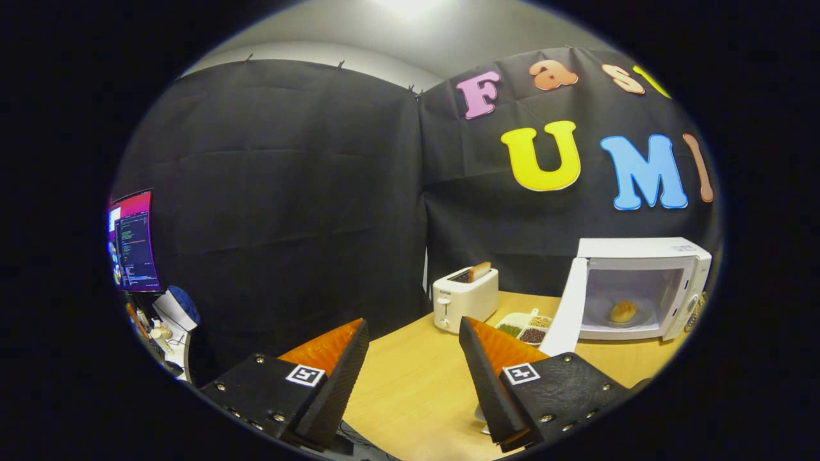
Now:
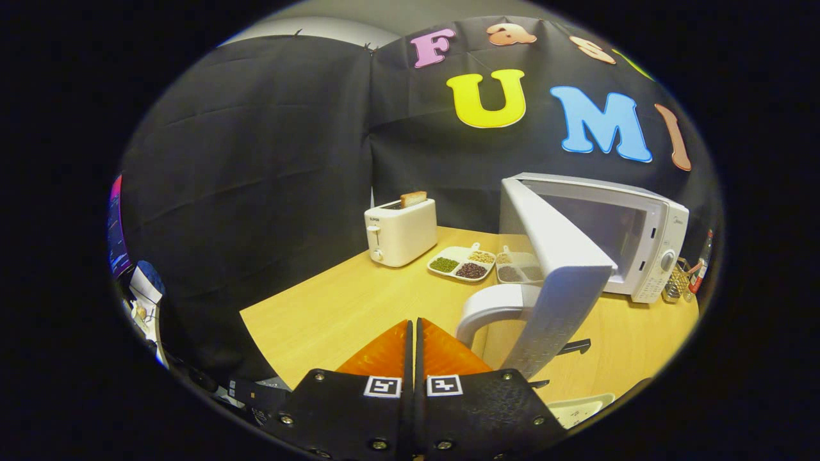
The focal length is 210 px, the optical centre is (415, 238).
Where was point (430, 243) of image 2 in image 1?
[492, 310]
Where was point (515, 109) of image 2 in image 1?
[570, 169]
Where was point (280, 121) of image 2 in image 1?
[335, 174]
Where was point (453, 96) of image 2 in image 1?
[509, 155]
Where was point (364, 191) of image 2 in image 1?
[419, 253]
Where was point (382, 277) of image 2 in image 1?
[449, 343]
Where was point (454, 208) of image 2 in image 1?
[511, 273]
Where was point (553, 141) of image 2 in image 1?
[605, 200]
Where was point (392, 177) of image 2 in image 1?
[448, 240]
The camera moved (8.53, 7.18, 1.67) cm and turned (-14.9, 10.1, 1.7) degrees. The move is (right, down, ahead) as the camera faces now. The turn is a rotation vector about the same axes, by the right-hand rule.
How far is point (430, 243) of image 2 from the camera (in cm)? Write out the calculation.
In image 1: (492, 310)
Lens distortion: too large to triangulate
Estimated depth ≈ 65.1 cm
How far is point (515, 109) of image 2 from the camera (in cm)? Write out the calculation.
In image 1: (570, 169)
Lens distortion: too large to triangulate
Estimated depth ≈ 54.0 cm
